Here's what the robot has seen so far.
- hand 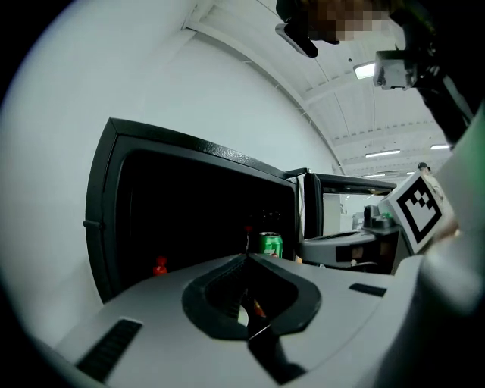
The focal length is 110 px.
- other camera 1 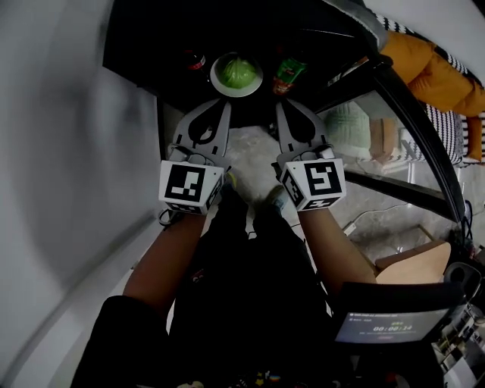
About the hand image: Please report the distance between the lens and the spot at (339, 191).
About 265 millimeters

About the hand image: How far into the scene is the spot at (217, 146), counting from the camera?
About 150 millimeters

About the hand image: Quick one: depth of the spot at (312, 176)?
About 251 millimeters

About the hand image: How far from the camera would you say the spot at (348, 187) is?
About 259 millimeters

